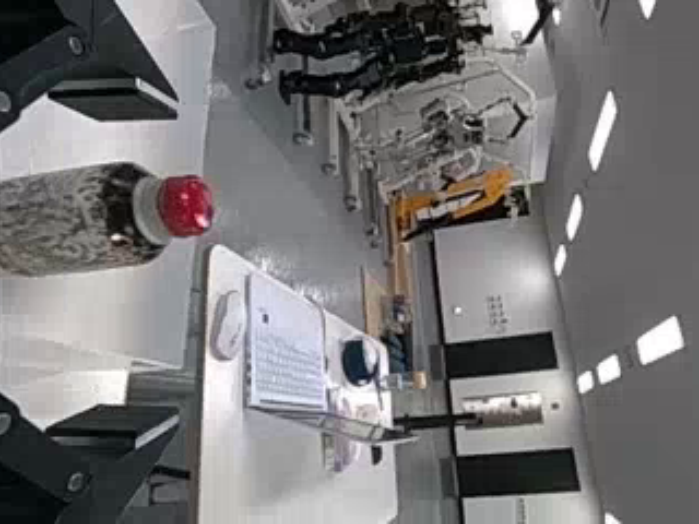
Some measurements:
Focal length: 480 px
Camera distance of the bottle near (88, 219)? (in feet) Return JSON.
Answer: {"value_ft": 0.9}
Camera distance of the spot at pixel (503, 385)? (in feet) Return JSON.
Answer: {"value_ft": 24.3}
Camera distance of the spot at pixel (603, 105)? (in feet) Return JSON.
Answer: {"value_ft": 15.2}
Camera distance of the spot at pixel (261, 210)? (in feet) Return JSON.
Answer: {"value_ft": 8.0}
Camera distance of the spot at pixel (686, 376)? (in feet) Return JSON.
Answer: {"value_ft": 11.3}
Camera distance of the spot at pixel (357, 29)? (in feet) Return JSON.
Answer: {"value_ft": 9.4}
